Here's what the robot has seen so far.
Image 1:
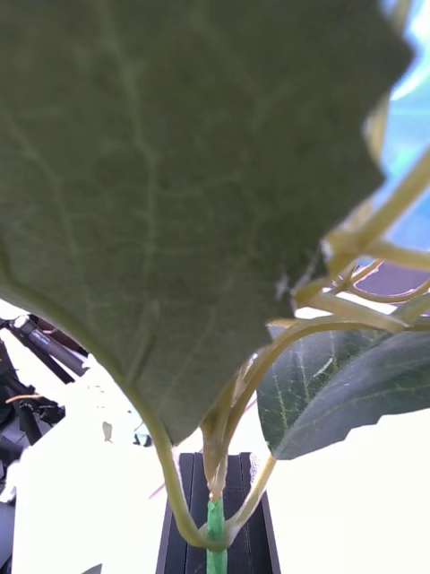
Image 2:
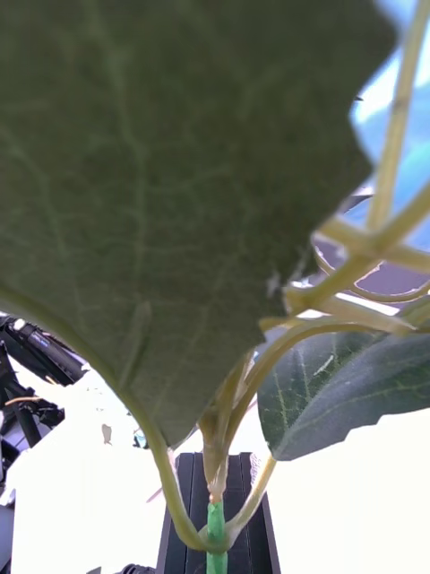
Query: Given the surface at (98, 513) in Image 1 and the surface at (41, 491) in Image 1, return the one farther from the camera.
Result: the surface at (41, 491) in Image 1
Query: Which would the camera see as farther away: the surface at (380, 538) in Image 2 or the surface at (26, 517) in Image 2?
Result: the surface at (26, 517) in Image 2
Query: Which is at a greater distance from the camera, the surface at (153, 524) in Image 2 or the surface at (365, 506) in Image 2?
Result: the surface at (153, 524) in Image 2
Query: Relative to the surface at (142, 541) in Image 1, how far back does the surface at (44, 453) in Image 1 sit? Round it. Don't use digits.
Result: thirty-one centimetres
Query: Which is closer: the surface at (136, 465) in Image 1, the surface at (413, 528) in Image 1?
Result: the surface at (413, 528) in Image 1
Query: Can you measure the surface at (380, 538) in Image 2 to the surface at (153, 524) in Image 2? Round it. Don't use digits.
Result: thirty centimetres
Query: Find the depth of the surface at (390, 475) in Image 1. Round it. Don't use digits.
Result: thirty-eight centimetres
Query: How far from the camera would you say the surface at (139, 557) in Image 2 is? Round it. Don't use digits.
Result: forty-seven centimetres
